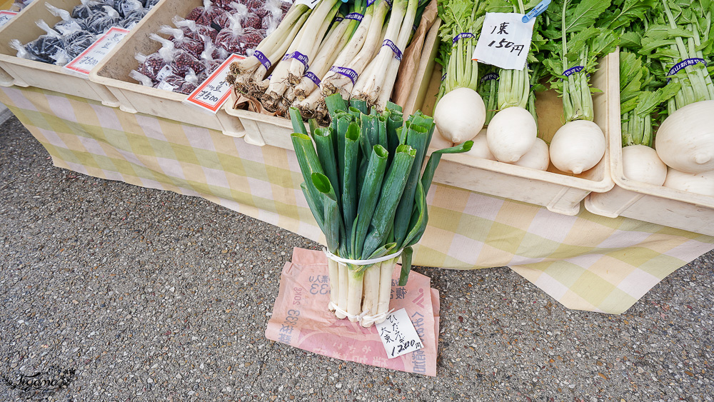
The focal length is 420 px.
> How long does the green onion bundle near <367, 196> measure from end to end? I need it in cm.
roughly 38.1 cm
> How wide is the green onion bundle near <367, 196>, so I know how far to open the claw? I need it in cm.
roughly 20.5 cm
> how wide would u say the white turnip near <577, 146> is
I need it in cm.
roughly 11.6 cm
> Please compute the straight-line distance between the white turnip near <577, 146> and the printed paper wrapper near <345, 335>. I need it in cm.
roughly 65.3 cm
